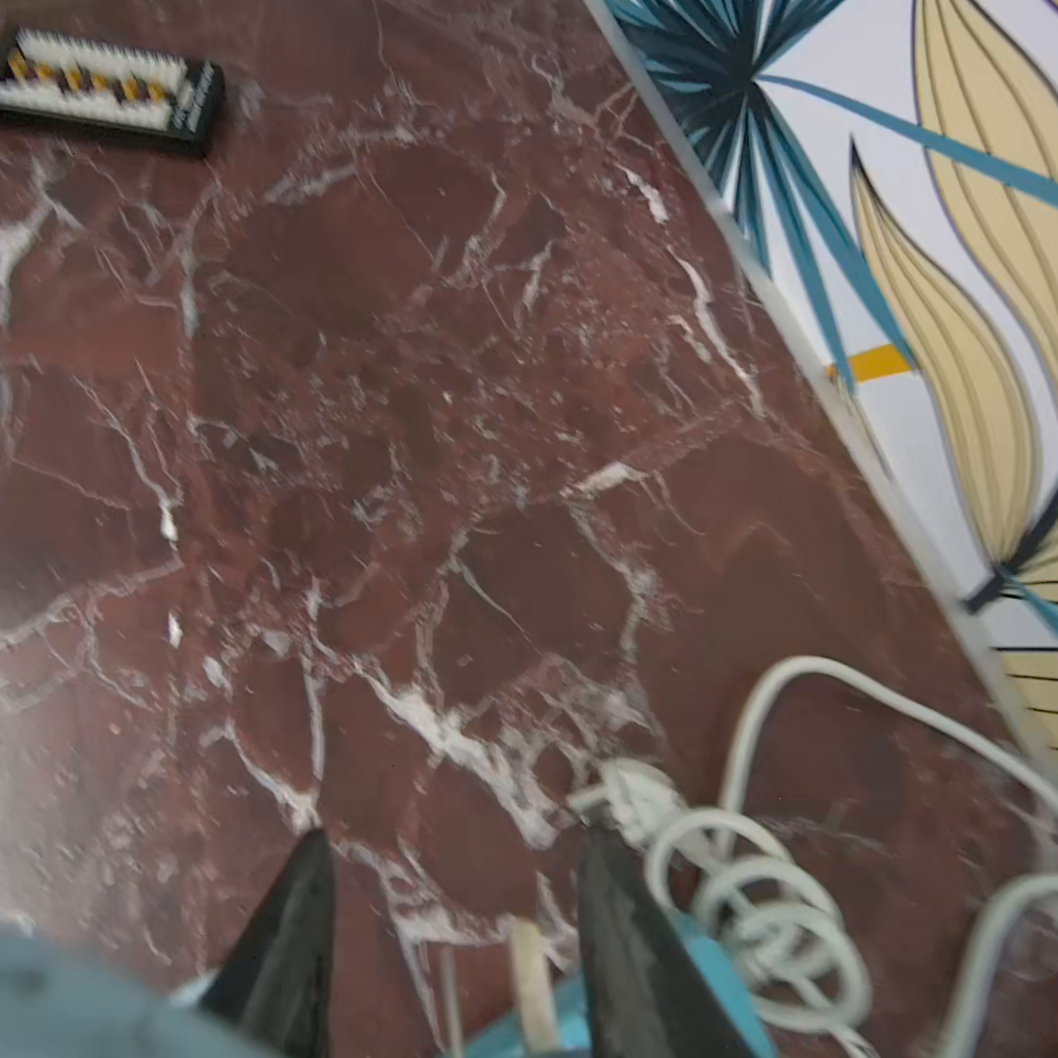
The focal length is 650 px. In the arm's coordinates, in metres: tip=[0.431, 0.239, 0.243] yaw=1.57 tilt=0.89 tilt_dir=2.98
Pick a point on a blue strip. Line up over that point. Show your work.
Blue strip: at (966, 155)
Where the gripper would land: (360, 814)
Error right in the picture ≈ 0.292 m
Error up in the picture ≈ 0.300 m
Picture right, in the arm's axes = (cos(yaw), sin(yaw)) = (cos(1.57), sin(1.57)) = (0.001, 1.000)
Picture up, in the arm's axes = (-sin(yaw), cos(yaw)) = (-1.000, 0.001)
Move = error right · picture right + error up · picture up = 0.292 · (0.001, 1.000) + 0.300 · (-1.000, 0.001) = (-0.300, 0.292) m
Target = tip + move = (0.431, 0.239) + (-0.300, 0.292) = (0.131, 0.531) m
Distance to move = √((-0.300)² + 0.292²) = 0.419 m
Lined up before the move (within 0.02 m)? 0.419 ≥ 0.02, so no
